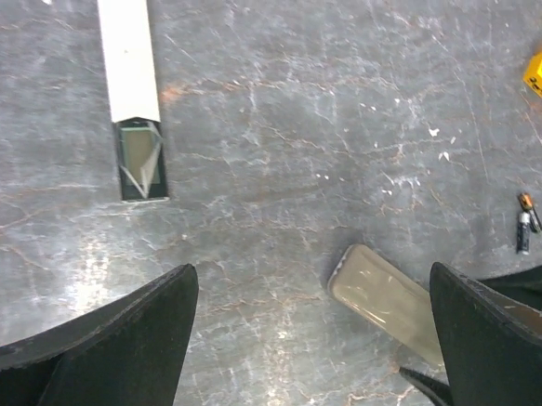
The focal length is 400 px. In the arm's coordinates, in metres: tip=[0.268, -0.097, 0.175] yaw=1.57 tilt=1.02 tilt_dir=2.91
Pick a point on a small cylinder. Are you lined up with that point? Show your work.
Small cylinder: pixel (523, 222)
Going straight down, the gripper lands at: (237, 267)
Gap right in the picture: about 0.281 m
Gap up in the picture: about 0.041 m
Picture right, in the arm's axes = (cos(yaw), sin(yaw)) = (cos(1.57), sin(1.57)) = (0.001, 1.000)
Picture up, in the arm's axes = (-sin(yaw), cos(yaw)) = (-1.000, 0.001)
Move = gap right * picture right + gap up * picture up = 0.281 * (0.001, 1.000) + 0.041 * (-1.000, 0.001) = (-0.041, 0.281) m
Target = tip + move = (0.268, -0.097) + (-0.041, 0.281) = (0.227, 0.184) m
Length of the move = sqrt((-0.041)^2 + 0.281^2) = 0.284 m
Lined up (within 0.02 m)? 0.284 >= 0.02, so no
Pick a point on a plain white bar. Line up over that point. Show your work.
Plain white bar: pixel (129, 64)
Going straight down, the gripper lands at: (237, 267)
Gap right in the picture: about -0.077 m
Gap up in the picture: about 0.132 m
Picture right, in the arm's axes = (cos(yaw), sin(yaw)) = (cos(1.57), sin(1.57)) = (0.001, 1.000)
Picture up, in the arm's axes = (-sin(yaw), cos(yaw)) = (-1.000, 0.001)
Move = gap right * picture right + gap up * picture up = -0.077 * (0.001, 1.000) + 0.132 * (-1.000, 0.001) = (-0.132, -0.077) m
Target = tip + move = (0.268, -0.097) + (-0.132, -0.077) = (0.136, -0.174) m
Length of the move = sqrt((-0.132)^2 + (-0.077)^2) = 0.153 m
Lined up before moving (within 0.02 m)? 0.153 >= 0.02, so no
